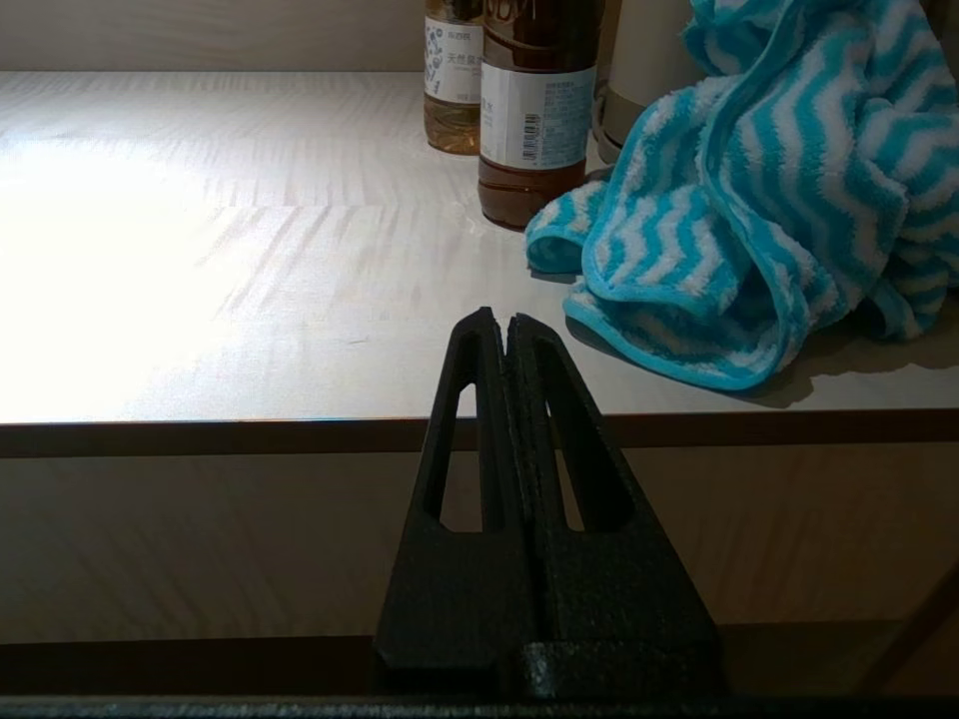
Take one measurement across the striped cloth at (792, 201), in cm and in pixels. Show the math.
Real size ≈ 16.3 cm
Endpoints: (654, 101), (939, 308)
Apparent size = √((939 − 654)² + (308 − 101)²) = 352 px
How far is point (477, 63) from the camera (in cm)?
44.6
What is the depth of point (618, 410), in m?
0.27
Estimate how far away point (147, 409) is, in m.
0.27
